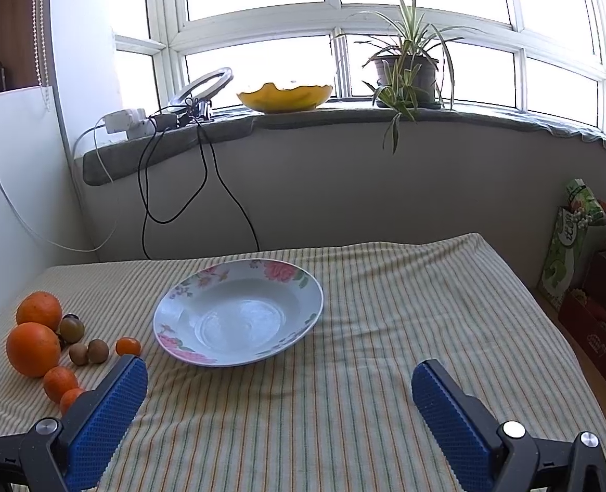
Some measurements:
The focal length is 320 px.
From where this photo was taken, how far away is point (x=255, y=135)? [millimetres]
580
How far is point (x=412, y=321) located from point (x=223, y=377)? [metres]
0.198
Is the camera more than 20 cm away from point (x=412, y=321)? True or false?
True
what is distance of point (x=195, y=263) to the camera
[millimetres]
472
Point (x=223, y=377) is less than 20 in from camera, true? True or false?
True
